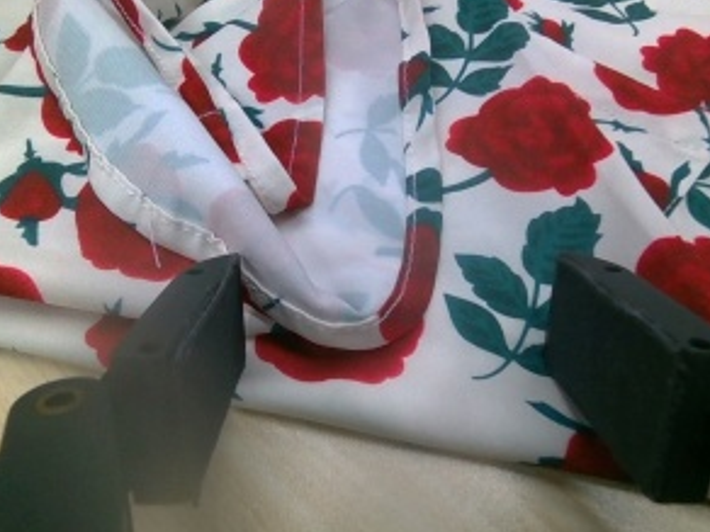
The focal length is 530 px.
**Question:** how far away is pixel [370, 399] from the camera in this shot
Reply in plain English.
**Answer:** Pixel [370, 399] sits about 10.2 centimeters away.

**Question:** what's the real distance pixel [429, 377] to pixel [64, 273]
Reply in plain English.
**Answer:** The distance is about 7.4 centimeters.

**Question:** How far does pixel [98, 200] sit from pixel [370, 399]? Reply in plain English.
**Answer:** Around 7.0 centimeters.

**Question:** Q: distance between pixel [334, 397] and pixel [120, 42]? Reply in plain English.
**Answer:** Around 9.3 centimeters, point to point.

**Question:** Could you estimate how far pixel [455, 81] is from the camera? Reply in plain English.
**Answer:** It's 14.2 centimeters away.

**Question:** Estimate how far from the lens pixel [334, 397] is. Reply in plain English.
**Answer:** I'd say 10.2 centimeters.

